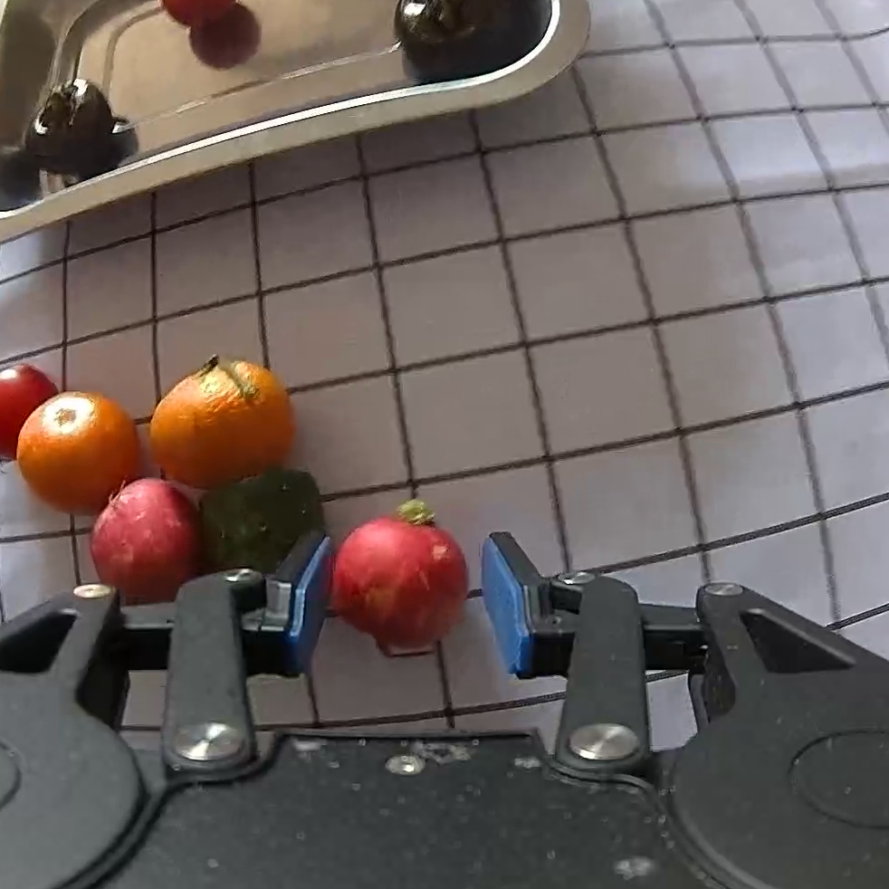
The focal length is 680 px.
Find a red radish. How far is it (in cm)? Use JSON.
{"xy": [399, 575], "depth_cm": 16.2}
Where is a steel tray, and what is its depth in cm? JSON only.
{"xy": [324, 72], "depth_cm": 24.2}
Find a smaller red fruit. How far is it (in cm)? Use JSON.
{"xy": [7, 396], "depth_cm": 20.3}
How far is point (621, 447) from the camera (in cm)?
19.5
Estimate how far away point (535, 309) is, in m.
0.208
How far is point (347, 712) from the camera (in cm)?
18.9
